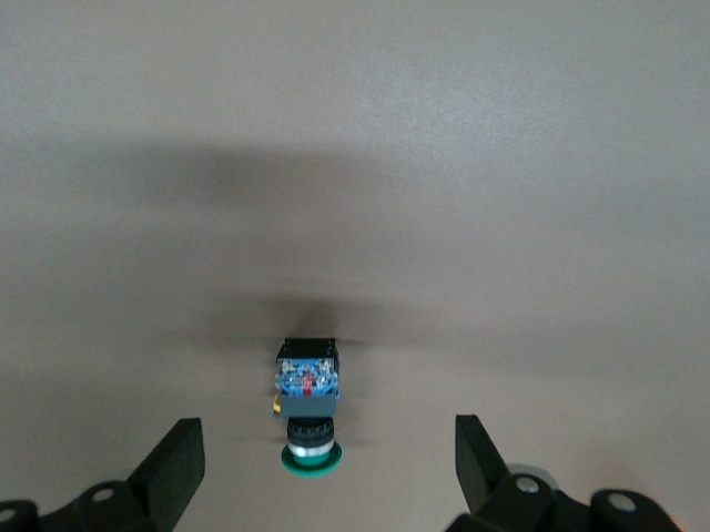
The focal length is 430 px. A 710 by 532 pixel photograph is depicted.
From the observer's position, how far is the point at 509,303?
0.257 meters

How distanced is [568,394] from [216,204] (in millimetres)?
247

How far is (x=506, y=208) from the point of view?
24.2 centimetres

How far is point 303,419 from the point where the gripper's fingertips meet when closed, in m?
0.093

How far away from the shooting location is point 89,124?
230 millimetres

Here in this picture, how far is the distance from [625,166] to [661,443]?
189 millimetres

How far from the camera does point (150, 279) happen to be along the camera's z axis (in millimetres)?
254

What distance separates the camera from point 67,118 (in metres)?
0.229

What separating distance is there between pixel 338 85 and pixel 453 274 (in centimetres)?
12.2

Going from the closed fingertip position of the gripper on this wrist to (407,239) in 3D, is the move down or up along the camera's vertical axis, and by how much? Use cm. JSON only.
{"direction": "up", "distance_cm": 7.6}

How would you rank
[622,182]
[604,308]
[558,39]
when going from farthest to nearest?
[604,308] > [622,182] > [558,39]

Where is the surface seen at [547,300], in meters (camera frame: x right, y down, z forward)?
(0.114, 0.020, 0.257)

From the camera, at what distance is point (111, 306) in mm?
259

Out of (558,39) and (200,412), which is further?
(200,412)

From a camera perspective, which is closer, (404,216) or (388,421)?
(404,216)

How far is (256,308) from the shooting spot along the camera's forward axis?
25.9 cm

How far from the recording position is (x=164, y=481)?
119mm

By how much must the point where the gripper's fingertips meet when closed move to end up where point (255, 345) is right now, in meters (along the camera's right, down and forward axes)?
(-0.052, -0.012, 0.102)

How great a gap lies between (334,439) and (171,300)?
13.7 centimetres

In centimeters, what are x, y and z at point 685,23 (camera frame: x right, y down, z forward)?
(16.5, -12.3, 21.5)

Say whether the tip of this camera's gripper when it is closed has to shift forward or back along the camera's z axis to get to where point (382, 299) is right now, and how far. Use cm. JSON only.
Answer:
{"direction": "forward", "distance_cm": 9.3}

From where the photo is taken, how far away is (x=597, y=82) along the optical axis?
0.731 feet

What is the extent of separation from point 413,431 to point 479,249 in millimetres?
128

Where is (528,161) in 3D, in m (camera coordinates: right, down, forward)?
(0.094, -0.058, 0.234)

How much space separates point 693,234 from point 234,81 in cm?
27.1

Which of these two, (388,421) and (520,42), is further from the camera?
(388,421)

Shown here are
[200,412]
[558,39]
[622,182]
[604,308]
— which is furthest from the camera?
[200,412]
